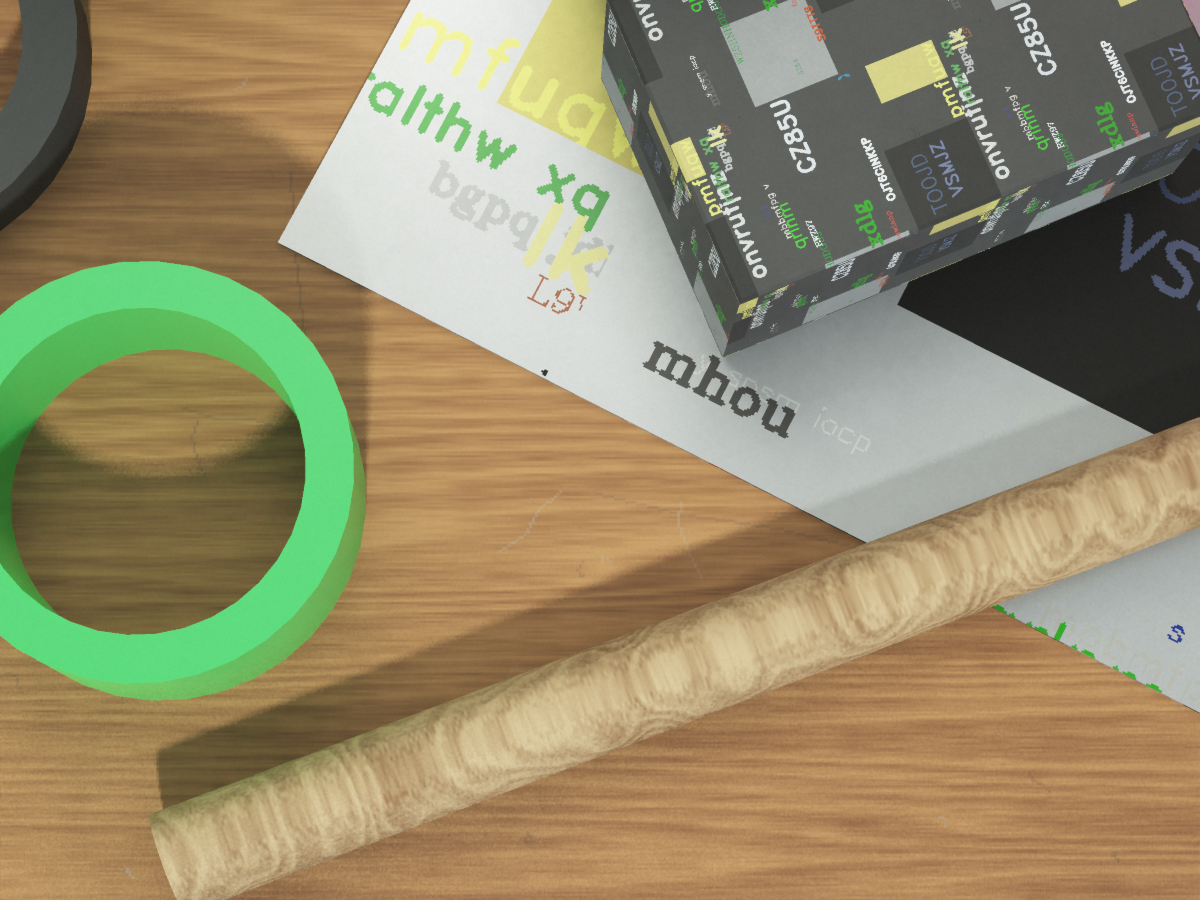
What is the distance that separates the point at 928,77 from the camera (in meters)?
0.666

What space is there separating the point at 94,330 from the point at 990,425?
220 mm

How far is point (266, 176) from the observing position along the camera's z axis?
726 millimetres

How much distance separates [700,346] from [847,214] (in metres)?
0.073

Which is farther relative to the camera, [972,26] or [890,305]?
[890,305]

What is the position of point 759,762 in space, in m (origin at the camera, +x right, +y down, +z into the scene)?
(0.039, 0.076, 0.704)

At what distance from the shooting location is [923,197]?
2.169 ft

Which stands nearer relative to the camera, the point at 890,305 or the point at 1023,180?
the point at 1023,180

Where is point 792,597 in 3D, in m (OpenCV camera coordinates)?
(0.045, 0.035, 0.685)

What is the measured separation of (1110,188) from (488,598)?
0.600 feet

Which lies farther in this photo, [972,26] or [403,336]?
[403,336]

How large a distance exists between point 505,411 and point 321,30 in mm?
108

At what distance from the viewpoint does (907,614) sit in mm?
686

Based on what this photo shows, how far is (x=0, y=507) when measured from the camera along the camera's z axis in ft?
2.283

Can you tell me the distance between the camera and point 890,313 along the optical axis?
28.42 inches

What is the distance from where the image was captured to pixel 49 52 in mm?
705

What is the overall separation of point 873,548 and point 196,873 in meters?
0.176

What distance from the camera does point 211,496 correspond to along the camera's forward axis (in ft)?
2.336

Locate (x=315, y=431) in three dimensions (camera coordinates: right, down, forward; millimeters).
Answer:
(-65, -4, 667)

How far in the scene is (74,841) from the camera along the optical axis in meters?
0.698

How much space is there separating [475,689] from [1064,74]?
0.666 feet
